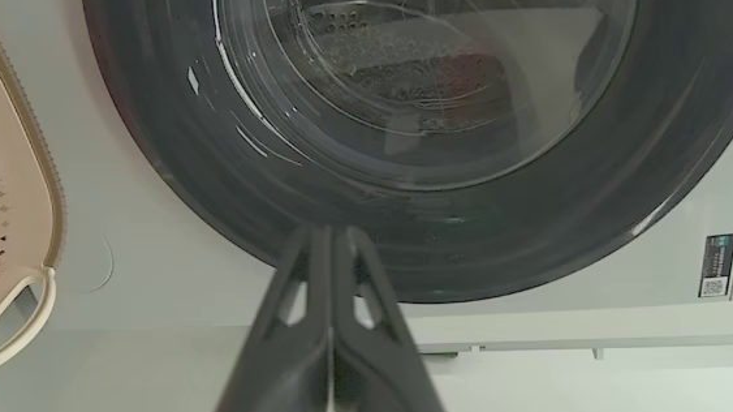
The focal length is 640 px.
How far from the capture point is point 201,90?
45.3 centimetres

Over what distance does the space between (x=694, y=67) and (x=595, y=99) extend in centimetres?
7.9

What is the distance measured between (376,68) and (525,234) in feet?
0.570

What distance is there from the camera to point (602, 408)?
10.683ft

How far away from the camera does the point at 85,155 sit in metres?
0.532

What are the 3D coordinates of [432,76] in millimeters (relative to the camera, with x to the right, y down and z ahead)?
(54, -103, 510)

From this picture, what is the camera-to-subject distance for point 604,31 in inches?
18.07

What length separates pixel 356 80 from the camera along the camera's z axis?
0.517m

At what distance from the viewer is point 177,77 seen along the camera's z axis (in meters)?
0.445

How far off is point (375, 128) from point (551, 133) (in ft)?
0.456

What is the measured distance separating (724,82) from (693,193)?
0.097m

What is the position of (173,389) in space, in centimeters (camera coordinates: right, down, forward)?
(-30.1, 28.8, 101.7)

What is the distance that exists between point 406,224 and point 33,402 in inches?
18.21

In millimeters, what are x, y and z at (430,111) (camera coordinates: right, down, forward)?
(53, -75, 518)

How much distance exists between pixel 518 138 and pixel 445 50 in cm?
9.0

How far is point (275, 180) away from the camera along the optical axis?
0.485m

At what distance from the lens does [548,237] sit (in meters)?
0.475

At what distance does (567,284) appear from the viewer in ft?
1.751
